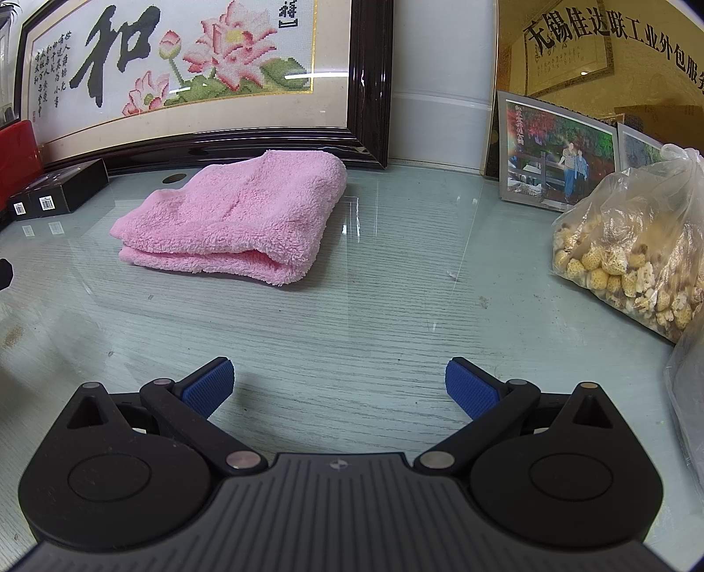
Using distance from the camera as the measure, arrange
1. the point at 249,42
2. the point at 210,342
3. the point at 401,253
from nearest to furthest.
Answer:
1. the point at 210,342
2. the point at 401,253
3. the point at 249,42

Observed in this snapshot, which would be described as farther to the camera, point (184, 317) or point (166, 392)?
point (184, 317)

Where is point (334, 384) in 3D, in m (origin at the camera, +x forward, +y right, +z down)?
(0.162, -0.003, 0.049)

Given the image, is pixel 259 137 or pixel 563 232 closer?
pixel 563 232

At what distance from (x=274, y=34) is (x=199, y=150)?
0.629 ft

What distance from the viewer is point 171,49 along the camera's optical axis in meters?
0.341

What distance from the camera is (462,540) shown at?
0.034 metres

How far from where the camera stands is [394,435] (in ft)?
0.457

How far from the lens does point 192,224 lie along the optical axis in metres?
0.229

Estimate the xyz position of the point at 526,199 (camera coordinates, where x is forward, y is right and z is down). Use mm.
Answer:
(328, 215, -103)

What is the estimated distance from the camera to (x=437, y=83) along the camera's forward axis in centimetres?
37.0

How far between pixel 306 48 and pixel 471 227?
295mm

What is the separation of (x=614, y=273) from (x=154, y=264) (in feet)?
1.133

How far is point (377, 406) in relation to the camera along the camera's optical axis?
15.2 cm

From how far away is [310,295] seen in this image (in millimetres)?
215

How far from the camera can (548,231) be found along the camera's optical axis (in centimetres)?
28.6

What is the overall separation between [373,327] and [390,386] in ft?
0.139

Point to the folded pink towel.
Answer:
[232, 216]
